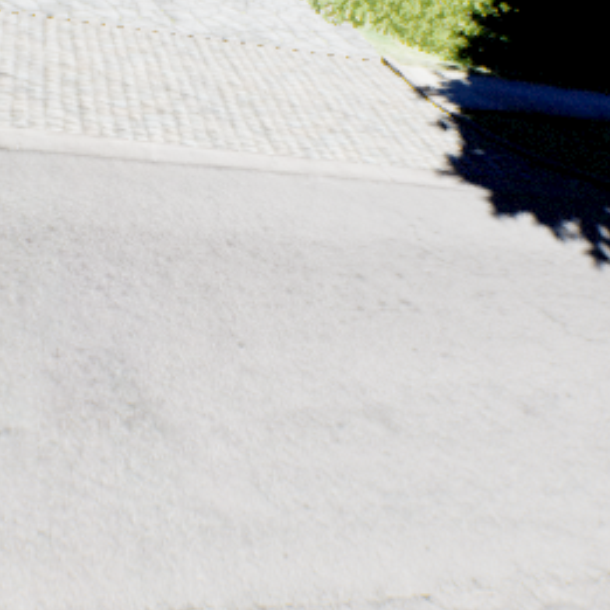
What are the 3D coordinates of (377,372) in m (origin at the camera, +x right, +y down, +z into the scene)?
(0.51, 0.46, 5.99)

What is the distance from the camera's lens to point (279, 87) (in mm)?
9429

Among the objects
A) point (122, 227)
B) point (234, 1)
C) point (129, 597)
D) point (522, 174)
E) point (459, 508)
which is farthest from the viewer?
point (234, 1)

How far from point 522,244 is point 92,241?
448cm

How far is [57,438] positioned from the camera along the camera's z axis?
4658mm

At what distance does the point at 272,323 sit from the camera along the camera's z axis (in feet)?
19.8

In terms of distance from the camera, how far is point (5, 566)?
158 inches

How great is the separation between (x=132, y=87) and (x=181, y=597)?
582 centimetres

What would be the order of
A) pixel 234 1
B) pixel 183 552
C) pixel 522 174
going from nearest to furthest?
pixel 183 552, pixel 522 174, pixel 234 1

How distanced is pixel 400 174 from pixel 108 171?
3377mm

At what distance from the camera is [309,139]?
338 inches

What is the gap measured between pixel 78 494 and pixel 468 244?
4.79 m

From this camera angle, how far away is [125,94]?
318 inches

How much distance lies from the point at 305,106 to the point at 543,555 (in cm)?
578

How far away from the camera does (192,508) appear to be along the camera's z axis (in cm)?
464

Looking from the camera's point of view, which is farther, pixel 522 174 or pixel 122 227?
pixel 522 174

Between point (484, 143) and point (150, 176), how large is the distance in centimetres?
479

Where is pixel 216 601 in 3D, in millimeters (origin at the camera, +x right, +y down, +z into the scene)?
(-499, 1507, 4296)

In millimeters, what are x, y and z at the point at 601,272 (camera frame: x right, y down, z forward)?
(2956, -415, 8176)

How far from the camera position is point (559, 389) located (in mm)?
6525

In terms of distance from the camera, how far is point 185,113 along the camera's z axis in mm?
8190

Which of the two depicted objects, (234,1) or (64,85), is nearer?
(64,85)

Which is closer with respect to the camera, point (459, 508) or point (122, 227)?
point (459, 508)
